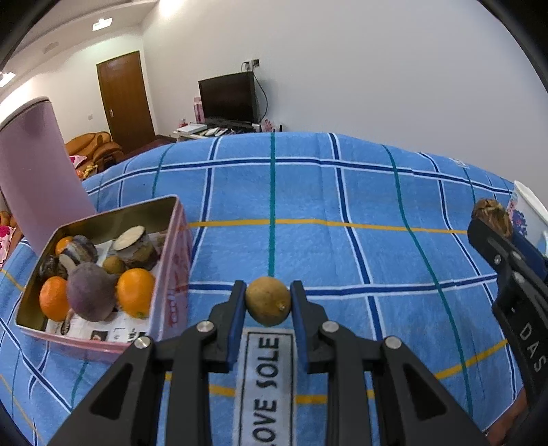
camera to the surface at (154, 219) distance pls
Tell me briefly. Answer: About 21 cm.
From the camera's point of view, is the surface at (270, 71) more than 200 cm away? Answer: No
Could you estimate how far the surface at (183, 263) is from the camera? Tell me briefly. Answer: About 17 cm from the camera.
The surface at (250, 324) — depth? Tell me briefly. Answer: It's about 14 cm away.
Tell me if the surface at (140, 195) is nearer to the camera than 50 cm. Answer: Yes
What depth does the camera see the surface at (261, 89) at? Tell me briefly. Answer: 140 cm.
